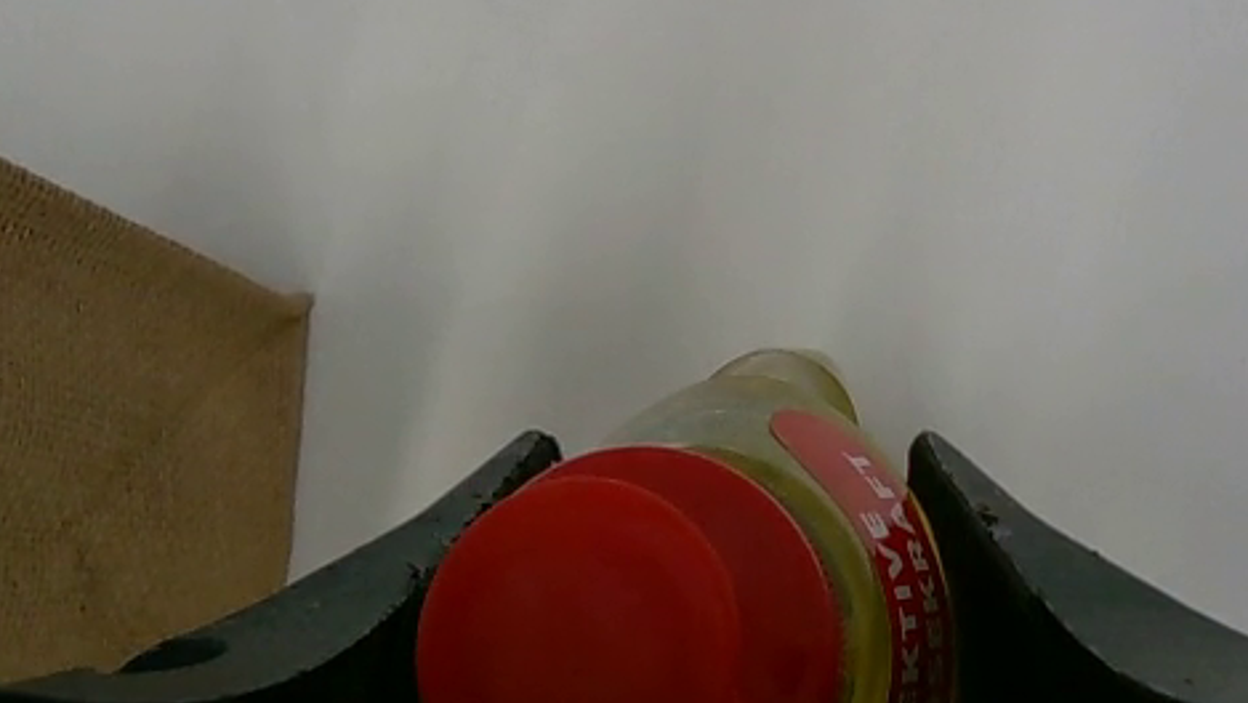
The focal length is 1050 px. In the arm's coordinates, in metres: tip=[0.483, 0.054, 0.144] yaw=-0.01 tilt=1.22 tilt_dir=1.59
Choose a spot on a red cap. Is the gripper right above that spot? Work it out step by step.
Red cap: pixel (626, 680)
Going straight down, the gripper lands at: (780, 560)
Error right in the image: about 0.000 m
Error up in the image: about -0.030 m
Image right, in the arm's axes = (cos(yaw), sin(yaw)) = (cos(-0.01), sin(-0.01)) = (1.000, -0.010)
Image up, in the arm's axes = (-sin(yaw), cos(yaw)) = (0.010, 1.000)
Move = error right * image right + error up * image up = 0.000 * (1.000, -0.010) + (-0.030) * (0.010, 1.000) = (0.000, -0.030) m
New position = tip + move = (0.483, 0.054) + (0.000, -0.030) = (0.483, 0.024) m
Distance to move = sqrt(0.000^2 + (-0.030)^2) = 0.030 m
Lined up (within 0.02 m)? 0.030 >= 0.02, so no
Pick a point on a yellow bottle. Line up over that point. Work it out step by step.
Yellow bottle: pixel (685, 653)
Going straight down, the gripper lands at: (780, 560)
Error right in the image: about 0.004 m
Error up in the image: about -0.029 m
Image right, in the arm's axes = (cos(yaw), sin(yaw)) = (cos(-0.01), sin(-0.01)) = (1.000, -0.010)
Image up, in the arm's axes = (-sin(yaw), cos(yaw)) = (0.010, 1.000)
Move = error right * image right + error up * image up = 0.004 * (1.000, -0.010) + (-0.029) * (0.010, 1.000) = (0.004, -0.029) m
New position = tip + move = (0.483, 0.054) + (0.004, -0.029) = (0.487, 0.025) m
Distance to move = sqrt(0.004^2 + (-0.029)^2) = 0.029 m
Lined up to begin with (within 0.02 m)? 0.029 >= 0.02, so no
